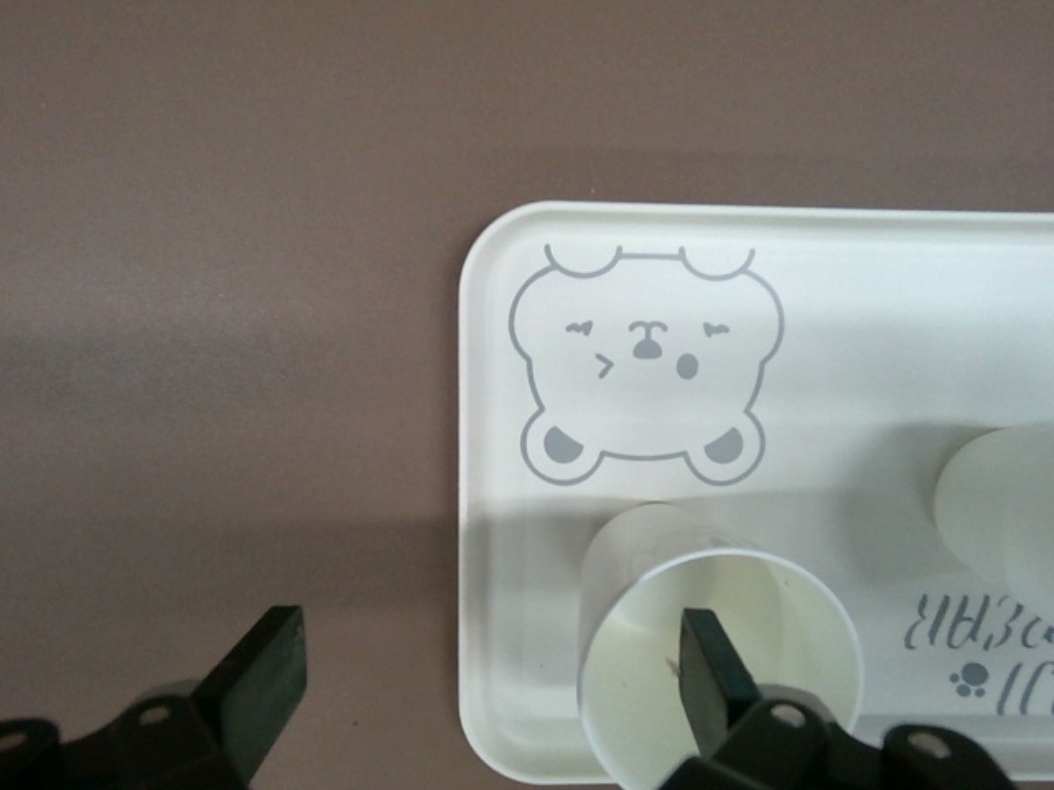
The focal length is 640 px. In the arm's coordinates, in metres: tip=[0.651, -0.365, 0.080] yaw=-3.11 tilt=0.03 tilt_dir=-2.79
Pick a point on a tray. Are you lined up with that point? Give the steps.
Tray: pixel (778, 371)
Spot straight below the gripper: (498, 547)
Error right in the picture: about 0.108 m
Error up in the picture: about 0.067 m
Picture right, in the arm's axes = (cos(yaw), sin(yaw)) = (cos(-3.11), sin(-3.11)) = (-1.000, -0.032)
Picture up, in the arm's axes = (-sin(yaw), cos(yaw)) = (0.032, -1.000)
Move = error right * picture right + error up * picture up = 0.108 * (-1.000, -0.032) + 0.067 * (0.032, -1.000) = (-0.106, -0.070) m
Goal = tip + move = (0.651, -0.365) + (-0.106, -0.070) = (0.545, -0.435) m
Distance to move = sqrt((-0.106)^2 + (-0.070)^2) = 0.127 m
Lined up (within 0.02 m)? 0.127 >= 0.02, so no
